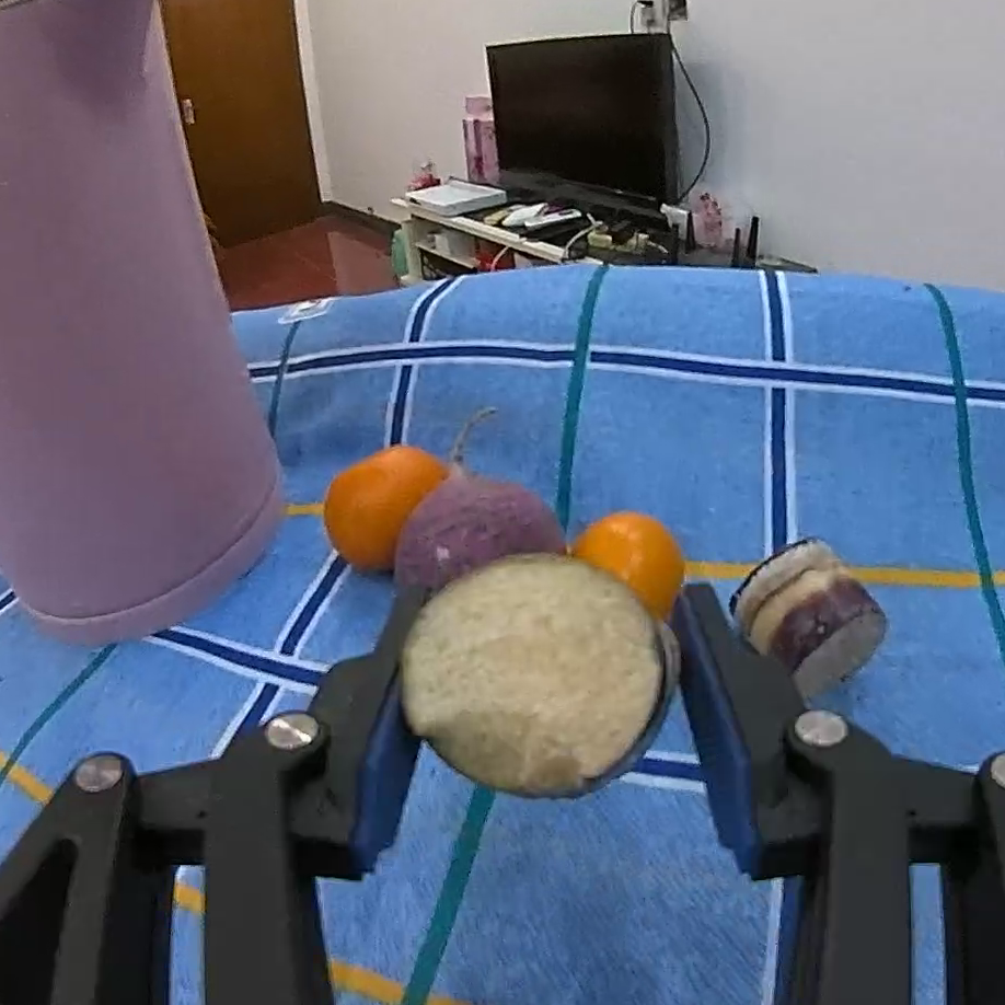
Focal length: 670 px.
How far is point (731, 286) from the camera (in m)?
0.281
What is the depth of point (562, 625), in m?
0.088
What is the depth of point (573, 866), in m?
0.136
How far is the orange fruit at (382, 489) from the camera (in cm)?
22.7
